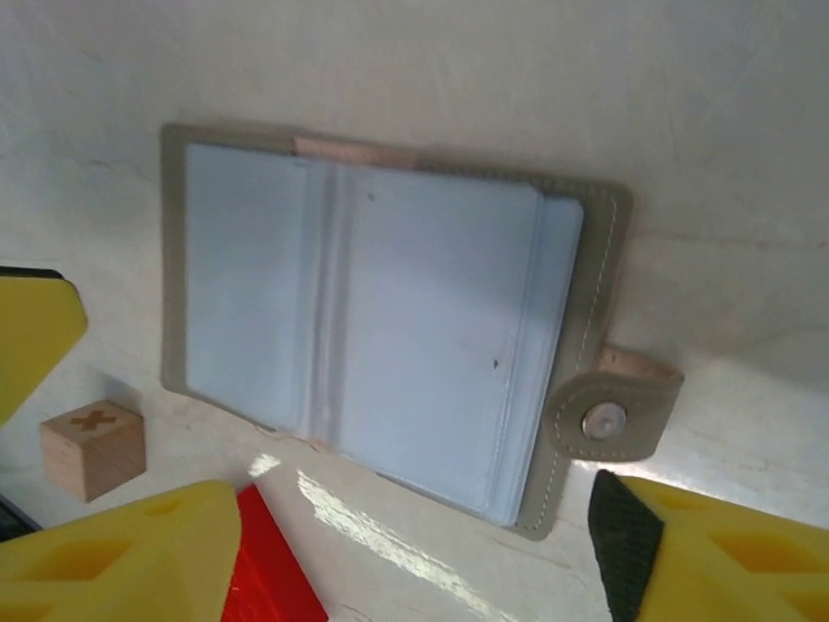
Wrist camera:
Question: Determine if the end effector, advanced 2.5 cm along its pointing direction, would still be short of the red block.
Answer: Yep

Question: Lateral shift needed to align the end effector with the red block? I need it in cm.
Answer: Left: 5.4 cm

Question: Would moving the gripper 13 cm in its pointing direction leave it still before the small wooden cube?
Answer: Nope

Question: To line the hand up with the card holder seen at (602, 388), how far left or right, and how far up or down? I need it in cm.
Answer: Right: 3.8 cm, up: 1.2 cm

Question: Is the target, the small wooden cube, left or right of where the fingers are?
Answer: Left

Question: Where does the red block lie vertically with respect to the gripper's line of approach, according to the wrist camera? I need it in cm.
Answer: Down: 11.0 cm

